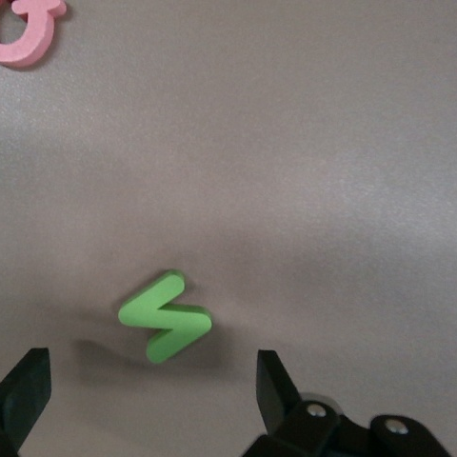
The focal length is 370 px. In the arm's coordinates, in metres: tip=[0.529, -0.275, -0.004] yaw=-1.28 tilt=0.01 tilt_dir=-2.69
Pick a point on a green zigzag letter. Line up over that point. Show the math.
Green zigzag letter: pixel (185, 323)
Spot straight below the gripper: (153, 368)
Offset right in the image ≈ 0.014 m
Offset up in the image ≈ 0.024 m
Image right, in the arm's axes = (cos(yaw), sin(yaw)) = (cos(-1.28), sin(-1.28)) = (0.287, -0.958)
Image up, in the arm's axes = (-sin(yaw), cos(yaw)) = (0.958, 0.287)
Move = offset right * image right + offset up * image up = 0.014 * (0.287, -0.958) + 0.024 * (0.958, 0.287) = (0.027, -0.007) m
Target = tip + move = (0.529, -0.275) + (0.027, -0.007) = (0.556, -0.282) m
Length of the move = sqrt(0.027^2 + (-0.007)^2) = 0.028 m
Lined up to begin with (within 0.02 m)? 0.028 >= 0.02, so no
